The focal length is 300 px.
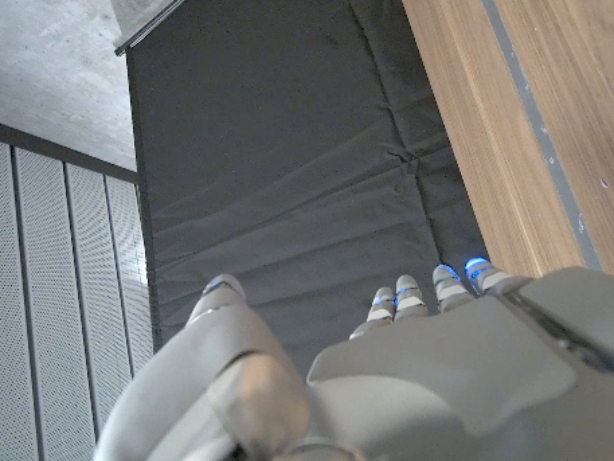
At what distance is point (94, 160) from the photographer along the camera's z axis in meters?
1.629

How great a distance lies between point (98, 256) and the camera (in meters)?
1.488

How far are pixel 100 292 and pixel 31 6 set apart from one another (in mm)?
1002

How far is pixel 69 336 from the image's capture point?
127.2cm

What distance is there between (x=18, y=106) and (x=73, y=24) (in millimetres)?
468

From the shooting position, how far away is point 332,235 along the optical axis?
665 millimetres

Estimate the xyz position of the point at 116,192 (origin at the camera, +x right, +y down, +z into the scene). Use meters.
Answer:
(-1.006, -0.181, 1.675)

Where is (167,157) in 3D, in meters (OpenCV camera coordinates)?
(-0.405, -0.194, 0.916)

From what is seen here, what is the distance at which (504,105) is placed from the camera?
0.278 metres

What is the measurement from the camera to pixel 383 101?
2.078 ft

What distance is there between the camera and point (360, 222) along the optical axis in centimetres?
63.9

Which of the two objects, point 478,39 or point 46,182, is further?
point 46,182

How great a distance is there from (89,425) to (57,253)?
2.167ft

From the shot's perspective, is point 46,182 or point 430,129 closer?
point 430,129

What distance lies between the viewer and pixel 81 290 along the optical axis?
137.0 cm

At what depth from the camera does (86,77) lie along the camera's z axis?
119.6 cm

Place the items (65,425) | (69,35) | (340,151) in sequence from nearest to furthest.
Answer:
(340,151)
(69,35)
(65,425)

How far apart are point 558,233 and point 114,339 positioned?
1.672 meters

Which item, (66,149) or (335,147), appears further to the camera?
(66,149)

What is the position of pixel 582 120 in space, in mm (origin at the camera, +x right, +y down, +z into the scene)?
(178, -65, 181)

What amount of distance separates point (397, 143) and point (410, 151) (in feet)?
0.108

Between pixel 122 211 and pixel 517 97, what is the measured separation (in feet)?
6.039

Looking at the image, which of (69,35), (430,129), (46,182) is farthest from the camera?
(46,182)
